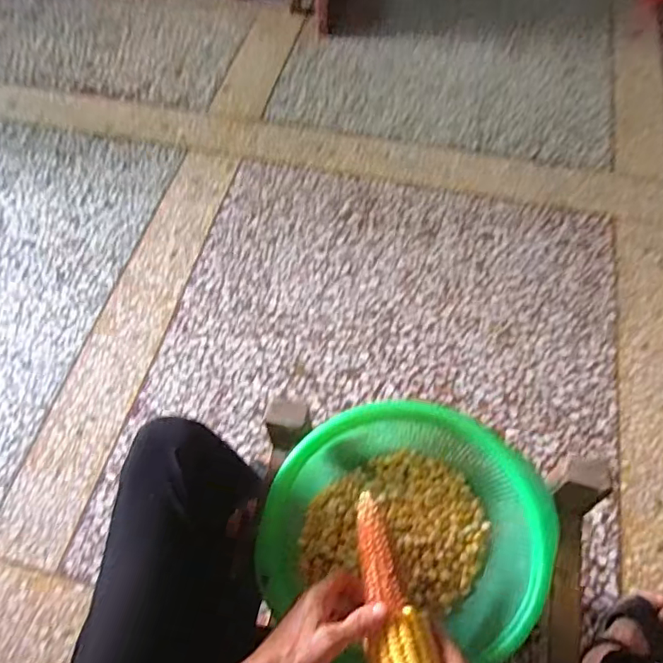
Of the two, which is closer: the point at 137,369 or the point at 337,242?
the point at 137,369

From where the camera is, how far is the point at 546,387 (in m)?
1.055

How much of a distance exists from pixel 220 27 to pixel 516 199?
107.9 cm

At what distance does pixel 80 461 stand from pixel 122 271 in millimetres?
448

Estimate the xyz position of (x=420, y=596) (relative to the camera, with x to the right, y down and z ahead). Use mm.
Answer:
(93, 280, 546)

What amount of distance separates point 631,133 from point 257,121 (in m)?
0.971

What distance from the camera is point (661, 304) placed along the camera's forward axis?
46.19 inches

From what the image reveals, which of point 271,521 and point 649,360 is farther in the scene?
point 649,360

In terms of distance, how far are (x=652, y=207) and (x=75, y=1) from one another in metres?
1.885

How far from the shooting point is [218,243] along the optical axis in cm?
126.2

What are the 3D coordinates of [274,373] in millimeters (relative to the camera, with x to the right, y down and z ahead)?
(-113, 88, 1061)

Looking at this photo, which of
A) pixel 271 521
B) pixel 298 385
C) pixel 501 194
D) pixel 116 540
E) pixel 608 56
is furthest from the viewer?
pixel 608 56

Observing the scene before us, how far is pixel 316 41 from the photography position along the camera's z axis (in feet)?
5.575

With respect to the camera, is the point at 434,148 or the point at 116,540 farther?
the point at 434,148

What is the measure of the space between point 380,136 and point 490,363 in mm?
706

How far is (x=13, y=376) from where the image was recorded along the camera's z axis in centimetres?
105.6

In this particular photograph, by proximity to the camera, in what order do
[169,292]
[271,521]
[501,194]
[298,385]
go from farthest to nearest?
[501,194]
[169,292]
[298,385]
[271,521]

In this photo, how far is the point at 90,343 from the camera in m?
1.099

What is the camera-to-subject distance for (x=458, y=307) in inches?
45.59

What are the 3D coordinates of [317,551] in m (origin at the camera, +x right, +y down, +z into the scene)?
(-0.016, 0.236, 0.556)

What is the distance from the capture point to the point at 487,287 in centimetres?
119.1

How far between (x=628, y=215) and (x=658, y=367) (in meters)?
0.419

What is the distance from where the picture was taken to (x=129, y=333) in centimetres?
111.2
